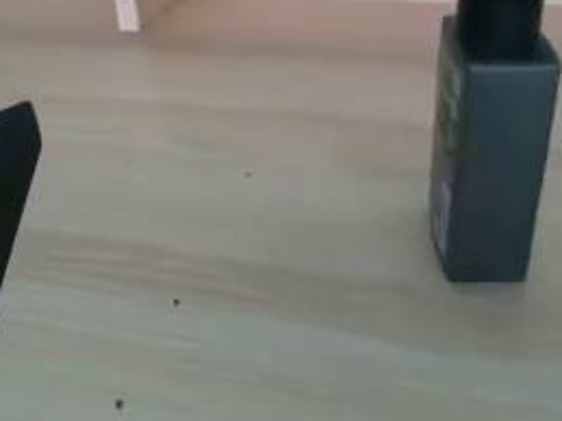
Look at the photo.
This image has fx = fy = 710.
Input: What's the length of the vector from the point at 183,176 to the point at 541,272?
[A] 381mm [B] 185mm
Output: B
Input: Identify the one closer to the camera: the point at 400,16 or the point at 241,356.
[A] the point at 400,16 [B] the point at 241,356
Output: B
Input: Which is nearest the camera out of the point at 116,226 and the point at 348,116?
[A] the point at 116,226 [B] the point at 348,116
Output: A
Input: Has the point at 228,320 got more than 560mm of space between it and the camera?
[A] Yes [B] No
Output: B
